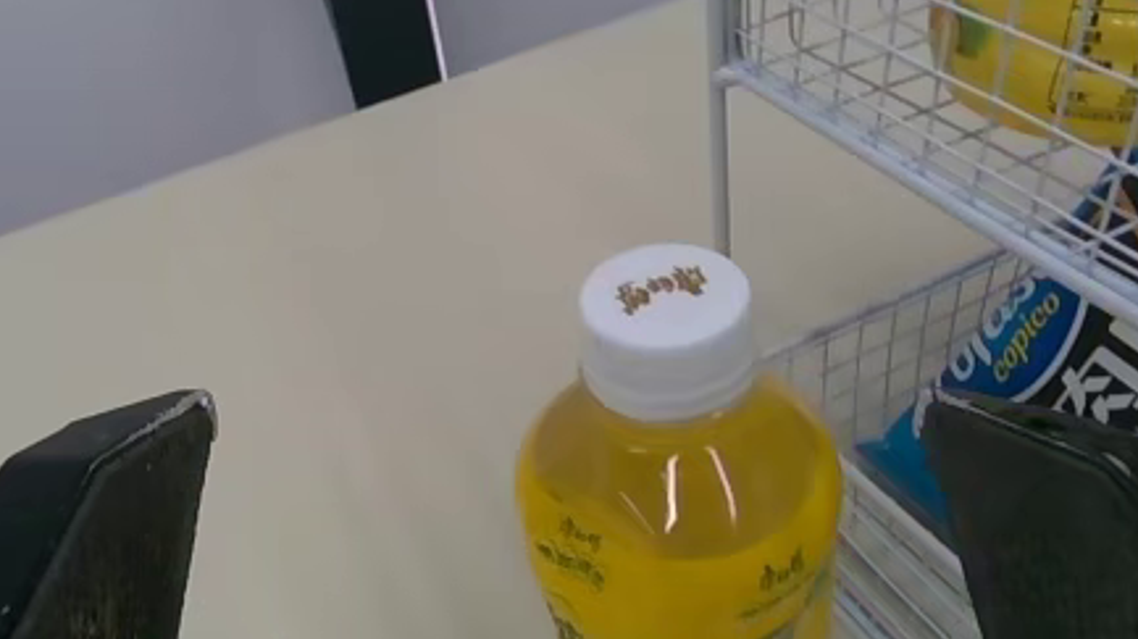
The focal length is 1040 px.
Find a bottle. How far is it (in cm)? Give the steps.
Location: (676, 590)
Edges: (539, 581), (837, 528)
Span in pixels = √((837 - 539)² + (581 - 528)²) = 303 px
Actual span ≈ 5.6 cm
Depth = focal length × actual span / span in pixels = 1040 × 5.6 / 303 = 19.2 cm
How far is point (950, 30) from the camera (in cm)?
19.8
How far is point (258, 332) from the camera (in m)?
0.441
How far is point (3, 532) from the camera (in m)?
0.069
